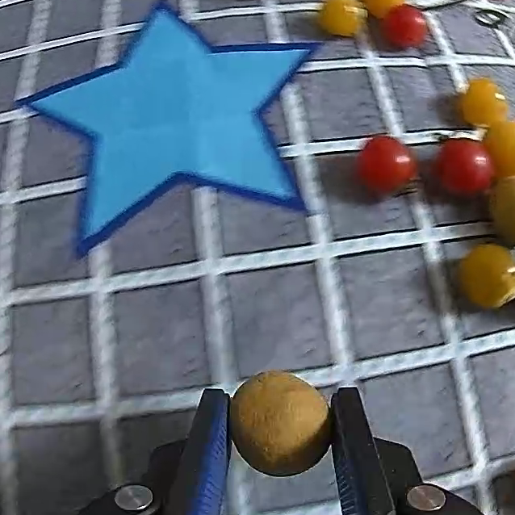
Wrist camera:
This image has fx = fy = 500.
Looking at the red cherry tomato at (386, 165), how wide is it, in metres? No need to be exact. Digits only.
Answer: 0.02
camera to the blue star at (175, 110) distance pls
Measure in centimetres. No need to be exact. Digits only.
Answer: 19
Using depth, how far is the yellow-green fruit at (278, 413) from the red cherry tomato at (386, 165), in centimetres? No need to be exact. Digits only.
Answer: 10
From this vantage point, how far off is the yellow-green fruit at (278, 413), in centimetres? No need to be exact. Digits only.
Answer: 11
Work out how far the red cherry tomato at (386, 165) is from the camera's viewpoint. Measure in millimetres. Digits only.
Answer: 169
